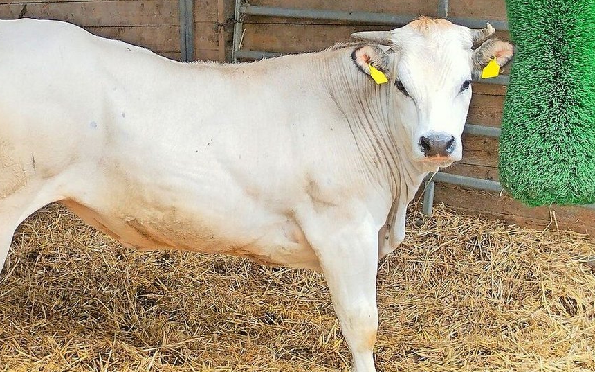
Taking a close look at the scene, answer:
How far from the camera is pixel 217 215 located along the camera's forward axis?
3.91m

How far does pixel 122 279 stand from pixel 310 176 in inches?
77.2

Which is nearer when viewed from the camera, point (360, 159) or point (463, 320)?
point (360, 159)

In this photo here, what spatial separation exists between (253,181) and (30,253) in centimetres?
245

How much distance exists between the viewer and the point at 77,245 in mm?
5912

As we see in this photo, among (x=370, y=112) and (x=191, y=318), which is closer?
(x=370, y=112)

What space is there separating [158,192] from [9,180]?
25.2 inches

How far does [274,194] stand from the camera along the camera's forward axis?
3.95m

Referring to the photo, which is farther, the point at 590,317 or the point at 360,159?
the point at 590,317

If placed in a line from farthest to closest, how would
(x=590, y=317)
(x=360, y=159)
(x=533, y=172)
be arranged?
(x=590, y=317), (x=360, y=159), (x=533, y=172)

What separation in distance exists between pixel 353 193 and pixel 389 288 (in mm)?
1527

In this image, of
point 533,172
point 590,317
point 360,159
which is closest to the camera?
point 533,172

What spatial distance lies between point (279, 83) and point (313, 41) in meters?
2.07

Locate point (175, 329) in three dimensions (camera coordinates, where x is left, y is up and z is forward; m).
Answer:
(0.68, -0.79, 4.80)

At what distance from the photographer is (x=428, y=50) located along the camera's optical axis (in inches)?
146

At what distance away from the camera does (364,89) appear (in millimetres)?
4116

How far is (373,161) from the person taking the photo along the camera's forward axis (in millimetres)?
4045

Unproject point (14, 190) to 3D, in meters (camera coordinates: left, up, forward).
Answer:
(1.22, -0.02, 3.68)

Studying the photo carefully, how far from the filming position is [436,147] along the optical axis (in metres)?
3.53

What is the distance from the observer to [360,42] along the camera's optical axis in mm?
4181

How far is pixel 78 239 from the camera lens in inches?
237

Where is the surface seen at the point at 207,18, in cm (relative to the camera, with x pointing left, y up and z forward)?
(69, 129, 660)

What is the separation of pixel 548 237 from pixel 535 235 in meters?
0.08
